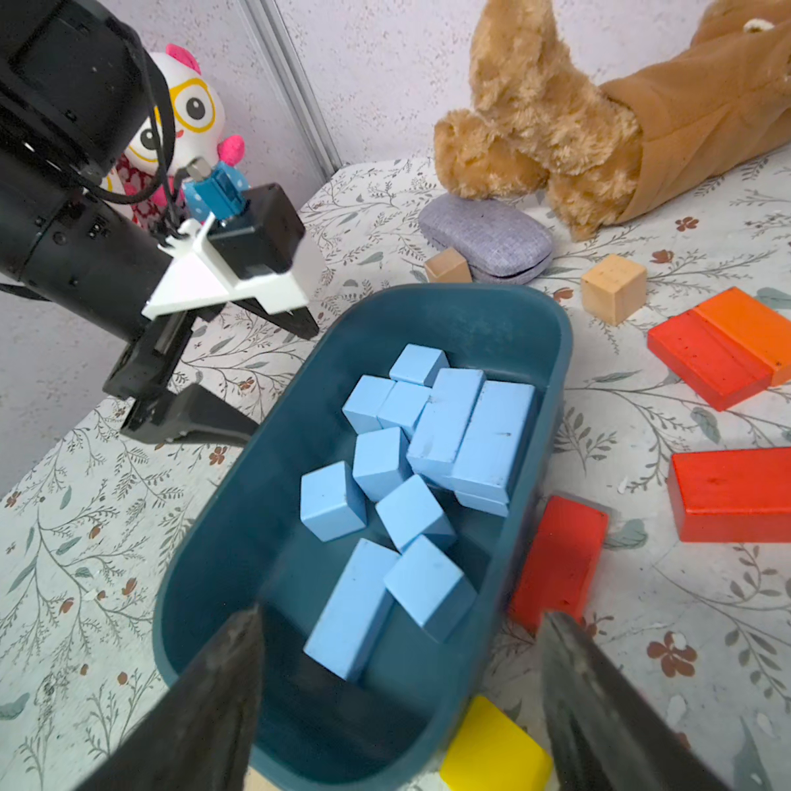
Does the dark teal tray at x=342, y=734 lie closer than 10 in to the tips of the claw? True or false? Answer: True.
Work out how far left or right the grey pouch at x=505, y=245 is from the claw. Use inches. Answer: Approximately 3.1 in to the right.
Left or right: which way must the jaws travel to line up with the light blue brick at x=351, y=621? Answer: I'm going with left.
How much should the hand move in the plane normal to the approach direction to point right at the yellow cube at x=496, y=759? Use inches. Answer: Aligning the claw with the yellow cube at x=496, y=759 in the gripper's own frame takes 1.4 in to the right and 4.0 in down.
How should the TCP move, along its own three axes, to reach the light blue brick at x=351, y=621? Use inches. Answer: Go 1.0 in to the left, 4.1 in down and 3.3 in forward.
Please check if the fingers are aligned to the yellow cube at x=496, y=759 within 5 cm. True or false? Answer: False.
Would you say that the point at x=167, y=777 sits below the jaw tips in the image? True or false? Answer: True.
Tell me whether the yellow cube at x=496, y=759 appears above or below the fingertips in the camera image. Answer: The yellow cube at x=496, y=759 appears below the fingertips in the camera image.
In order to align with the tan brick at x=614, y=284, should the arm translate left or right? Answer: Hmm, right.
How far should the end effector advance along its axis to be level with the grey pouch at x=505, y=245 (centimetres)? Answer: 29.6 cm forward.
